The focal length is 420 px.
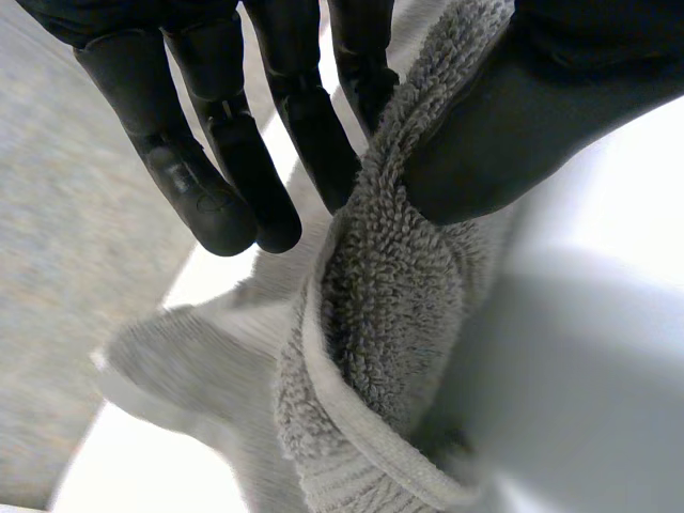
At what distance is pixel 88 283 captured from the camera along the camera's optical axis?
602mm

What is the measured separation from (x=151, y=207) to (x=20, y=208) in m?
0.161

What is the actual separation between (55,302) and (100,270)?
72 millimetres

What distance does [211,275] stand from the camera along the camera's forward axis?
0.574m

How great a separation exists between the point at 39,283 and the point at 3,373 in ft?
0.414

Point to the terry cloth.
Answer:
[386,289]

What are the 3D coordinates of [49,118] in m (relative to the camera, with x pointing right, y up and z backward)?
(-0.396, 0.192, -0.561)

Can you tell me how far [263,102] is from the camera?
2.368ft

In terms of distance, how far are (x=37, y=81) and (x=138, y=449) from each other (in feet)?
1.604

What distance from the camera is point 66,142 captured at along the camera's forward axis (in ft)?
1.883

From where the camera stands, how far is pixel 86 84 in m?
0.579

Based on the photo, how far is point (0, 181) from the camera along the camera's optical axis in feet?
1.769

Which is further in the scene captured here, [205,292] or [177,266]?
[177,266]

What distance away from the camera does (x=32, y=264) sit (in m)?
0.564

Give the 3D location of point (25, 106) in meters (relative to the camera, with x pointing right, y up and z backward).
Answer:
(-0.418, 0.202, -0.546)

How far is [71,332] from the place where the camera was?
594 mm
